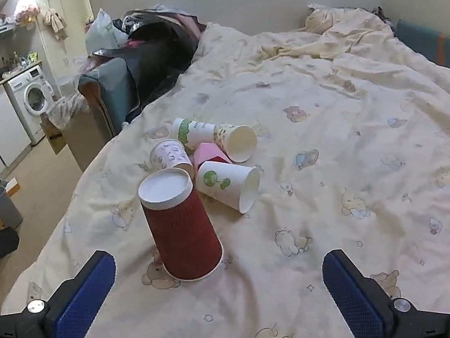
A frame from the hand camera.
Prompt: Looking at the picture, what's the actual width of the red ripple-walled paper cup at [184, 234]? Report lengths in inches. Digits only.
Response: 2.6

Prompt: Need the farther of the tree-print cup at [232, 184] and the white lid at [163, 190] from the camera.
Response: tree-print cup

Prompt: Width across the tree-print cup at [232, 184], please. Report lengths in inches. Digits only.
Response: 2.3

